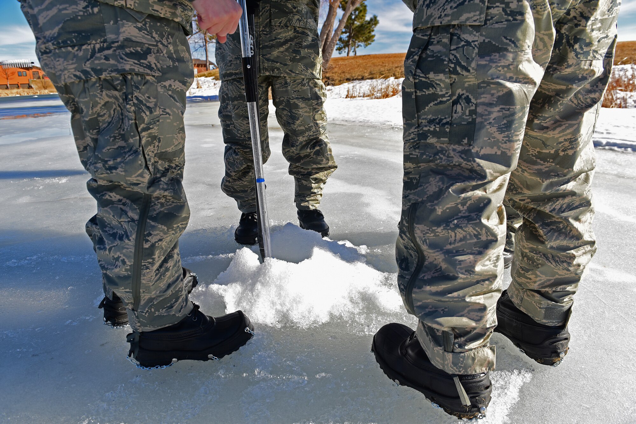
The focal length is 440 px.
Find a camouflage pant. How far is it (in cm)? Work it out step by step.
Pixel: (295, 137)
Edges: (267, 77), (299, 209)
Size in pixels = √((299 - 267)² + (209 - 77)²) = 136 px
Real size ≈ 54.2 cm
Distance = focal length × real size / size in pixels = 440 × 54.2 / 136 = 175.4 cm
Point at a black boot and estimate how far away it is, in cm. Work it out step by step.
Pixel: (190, 339)
Edges: (128, 353), (253, 327)
Size in pixels = √((253 - 128)² + (353 - 327)²) = 128 px
Real size ≈ 31.8 cm
Distance = focal length × real size / size in pixels = 440 × 31.8 / 128 = 109.3 cm
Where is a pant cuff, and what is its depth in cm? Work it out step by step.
Pixel: (456, 358)
Edges: (417, 339), (494, 368)
Size in pixels = √((494 - 417)² + (368 - 339)²) = 82 px
Real size ≈ 17.7 cm
Distance = focal length × real size / size in pixels = 440 × 17.7 / 82 = 95.0 cm
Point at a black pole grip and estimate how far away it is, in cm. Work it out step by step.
Pixel: (250, 78)
Edges: (249, 57), (252, 101)
Size in pixels = √((252 - 249)² + (101 - 57)²) = 44 px
Real size ≈ 13.1 cm
Distance = focal length × real size / size in pixels = 440 × 13.1 / 44 = 131.0 cm
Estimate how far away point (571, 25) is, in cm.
92.2
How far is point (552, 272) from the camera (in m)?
1.031
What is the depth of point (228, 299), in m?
1.306
